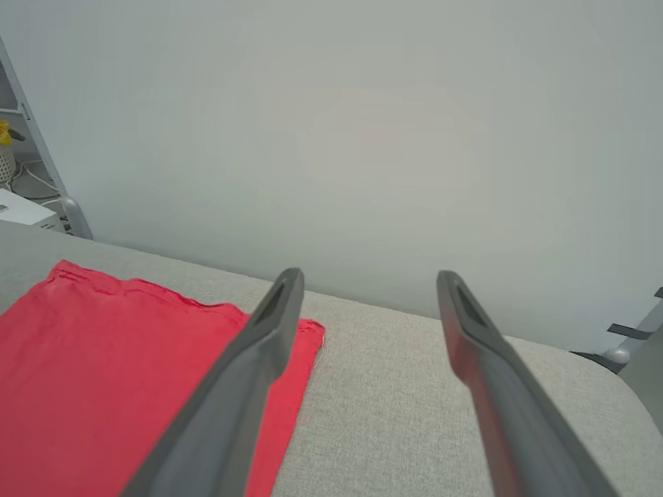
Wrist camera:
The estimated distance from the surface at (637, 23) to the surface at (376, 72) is 0.279 m.
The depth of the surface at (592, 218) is 0.435 m.
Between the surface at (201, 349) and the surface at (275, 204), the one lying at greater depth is the surface at (275, 204).
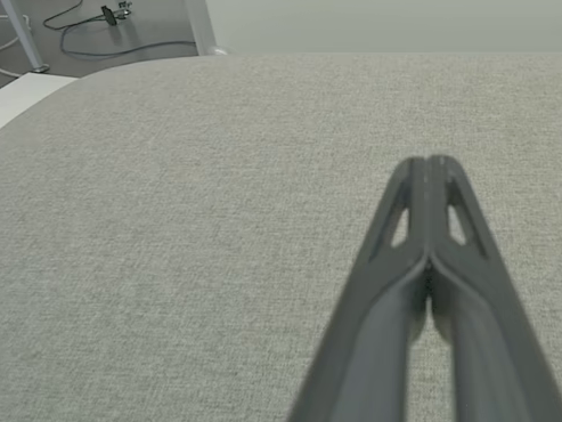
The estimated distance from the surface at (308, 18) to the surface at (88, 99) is 0.335 m.
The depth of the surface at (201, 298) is 0.276 m.
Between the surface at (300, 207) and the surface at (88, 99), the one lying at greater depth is the surface at (88, 99).
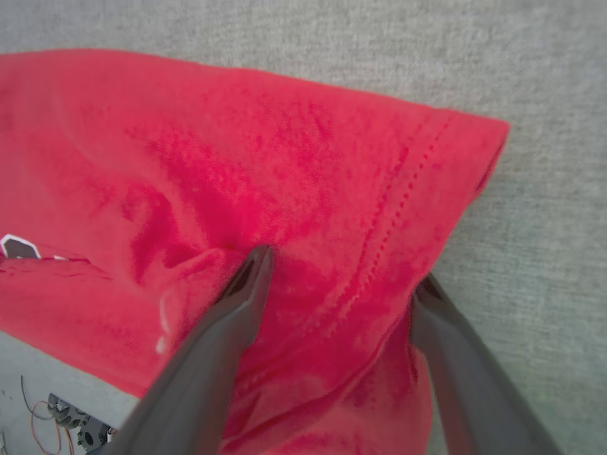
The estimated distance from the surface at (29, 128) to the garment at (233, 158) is 0.112 m.
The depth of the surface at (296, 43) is 0.092 m.
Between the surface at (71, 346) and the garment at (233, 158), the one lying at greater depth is the surface at (71, 346).
